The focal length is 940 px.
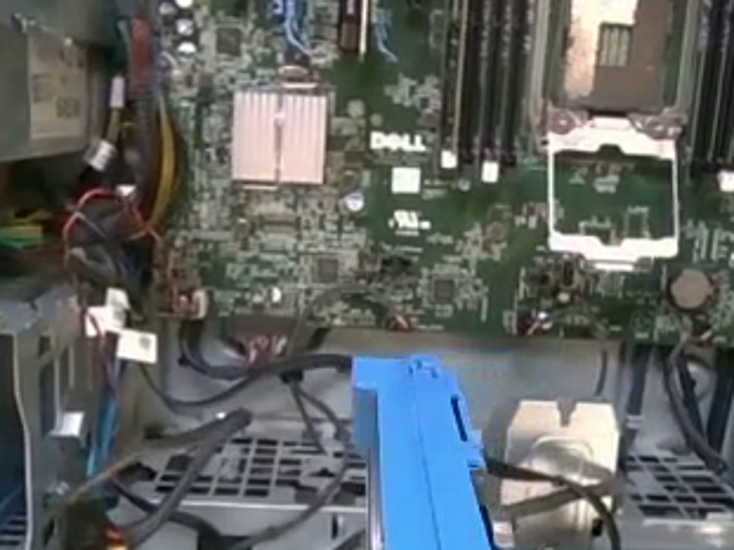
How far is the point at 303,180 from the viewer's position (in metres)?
0.458

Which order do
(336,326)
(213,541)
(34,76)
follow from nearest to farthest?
(34,76) → (213,541) → (336,326)

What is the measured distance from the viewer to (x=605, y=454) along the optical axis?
0.404 m

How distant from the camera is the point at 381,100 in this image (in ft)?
1.507

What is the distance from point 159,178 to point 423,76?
142mm

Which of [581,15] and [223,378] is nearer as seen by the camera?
[581,15]

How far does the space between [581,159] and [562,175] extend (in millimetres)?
12

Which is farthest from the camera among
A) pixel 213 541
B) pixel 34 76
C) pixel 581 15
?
pixel 581 15

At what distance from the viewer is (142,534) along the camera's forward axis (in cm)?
39.4

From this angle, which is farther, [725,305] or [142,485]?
[725,305]

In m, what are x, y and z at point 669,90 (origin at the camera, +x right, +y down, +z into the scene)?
(0.147, -0.089, 0.461)

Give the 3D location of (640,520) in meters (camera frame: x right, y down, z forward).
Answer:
(0.123, 0.111, 0.416)

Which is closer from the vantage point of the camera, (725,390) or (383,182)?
(383,182)

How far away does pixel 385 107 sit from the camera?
0.460 meters

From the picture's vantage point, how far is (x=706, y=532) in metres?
0.415

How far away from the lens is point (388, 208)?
0.469 m

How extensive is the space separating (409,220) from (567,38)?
0.376 ft

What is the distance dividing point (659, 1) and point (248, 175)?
21.3cm

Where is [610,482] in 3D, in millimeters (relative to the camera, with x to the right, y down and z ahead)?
(106, 91, 405)

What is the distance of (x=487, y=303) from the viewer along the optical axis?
1.571ft

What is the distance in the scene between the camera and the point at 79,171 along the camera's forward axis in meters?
0.453

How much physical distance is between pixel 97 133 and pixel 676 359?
0.319 m

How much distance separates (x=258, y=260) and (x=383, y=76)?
10.9 cm
